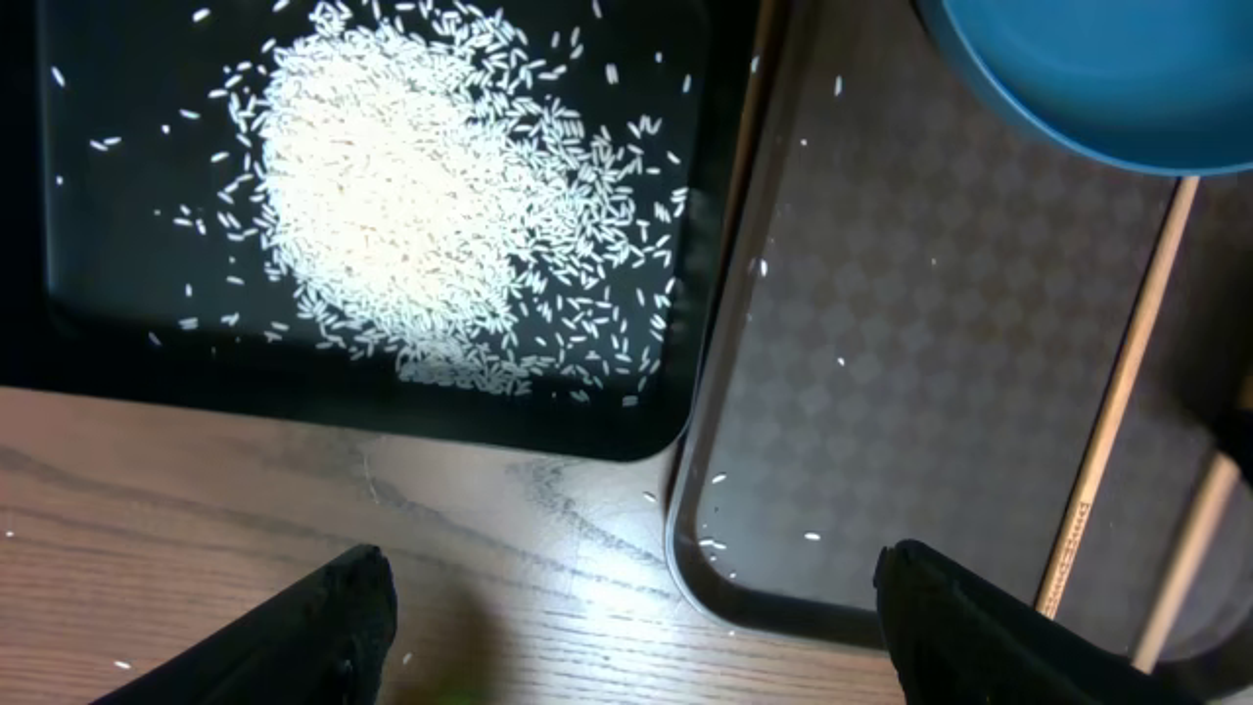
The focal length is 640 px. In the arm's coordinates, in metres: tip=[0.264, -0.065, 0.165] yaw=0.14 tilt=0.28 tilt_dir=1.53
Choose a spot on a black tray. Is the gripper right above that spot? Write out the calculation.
Black tray: pixel (98, 267)
Going straight down, the gripper lands at: (606, 362)
Error right in the image: about -0.202 m
Error up in the image: about 0.038 m
Image right, in the arm's axes = (cos(yaw), sin(yaw)) = (cos(0.14), sin(0.14)) = (0.990, 0.140)
Image up, in the arm's axes = (-sin(yaw), cos(yaw)) = (-0.140, 0.990)
Move = error right * image right + error up * image up = -0.202 * (0.990, 0.140) + 0.038 * (-0.140, 0.990) = (-0.205, 0.009) m
Target = tip + move = (0.264, -0.065) + (-0.205, 0.009) = (0.059, -0.056) m
Length of the move = sqrt((-0.205)^2 + 0.009^2) = 0.205 m
Lined up (within 0.02 m)? 0.205 >= 0.02, so no
